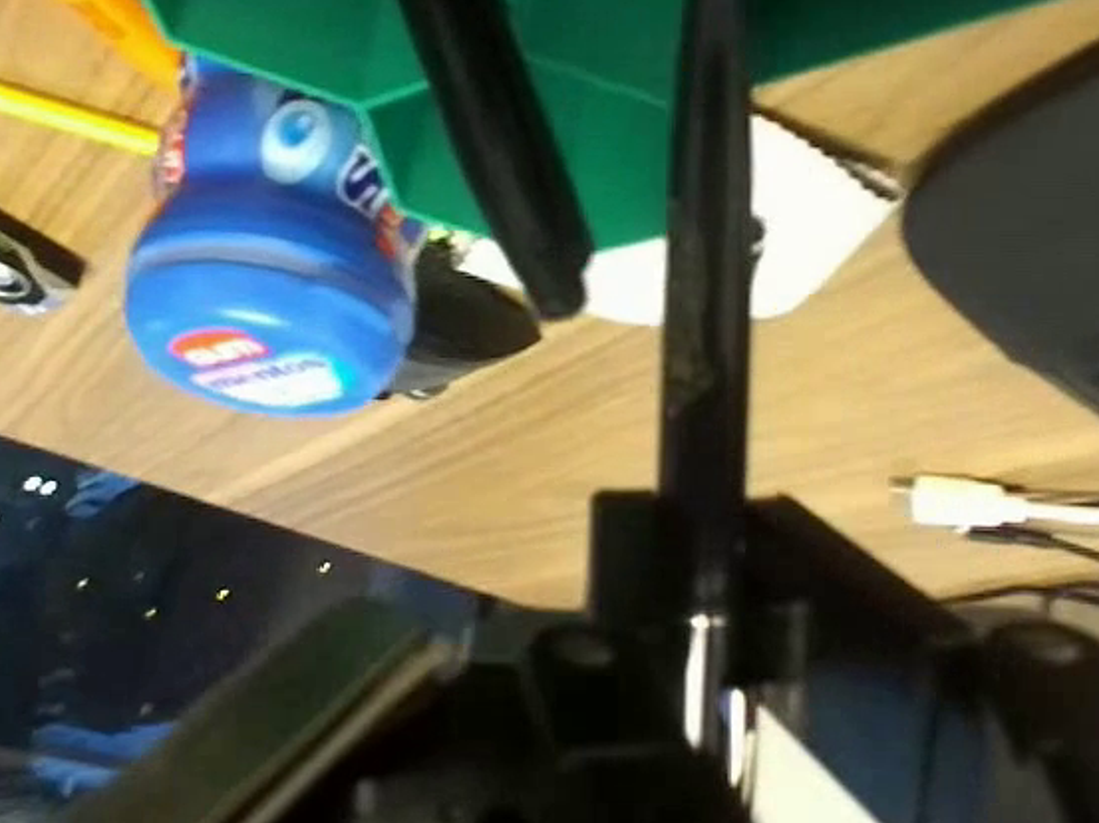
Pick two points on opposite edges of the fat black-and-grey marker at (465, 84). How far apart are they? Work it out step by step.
Physical size ≈ 1.3 cm
Endpoints: (432, 97), (523, 63)
Apparent size = √((523 - 432)² + (97 - 63)²) = 97 px
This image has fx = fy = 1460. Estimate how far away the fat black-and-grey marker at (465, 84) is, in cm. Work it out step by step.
Depth = focal length × physical size / apparent size = 1460 × 1.3 / 97 = 19.6 cm
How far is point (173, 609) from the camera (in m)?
1.545
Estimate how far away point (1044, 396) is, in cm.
46.1
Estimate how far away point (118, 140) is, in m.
0.395
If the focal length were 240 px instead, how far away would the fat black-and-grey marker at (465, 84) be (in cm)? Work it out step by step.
Depth = focal length × physical size / apparent size = 240 × 1.3 / 97 = 3.2 cm
